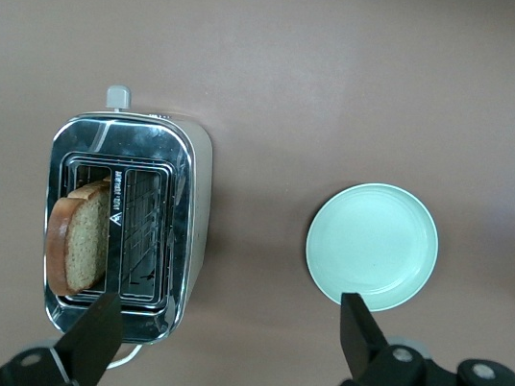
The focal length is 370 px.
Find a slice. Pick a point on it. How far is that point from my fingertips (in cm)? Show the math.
Where the fingertips would meet: pixel (232, 300), depth ≈ 16.4 cm
Slice: pixel (76, 236), depth ≈ 35.6 cm
Forward = object depth − fingertip depth = 35.6 − 16.4 = 19.2 cm
Right of the fingertips ≈ -16.2 cm
Down from the fingertips ≈ 1.2 cm
Distance = √(forward² + right² + down²) = √(19.2² + (-16.2)² + 1.2²) = 25.1 cm
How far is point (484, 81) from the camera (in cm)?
55.2
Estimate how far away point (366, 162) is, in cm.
56.4
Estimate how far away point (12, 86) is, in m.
0.550
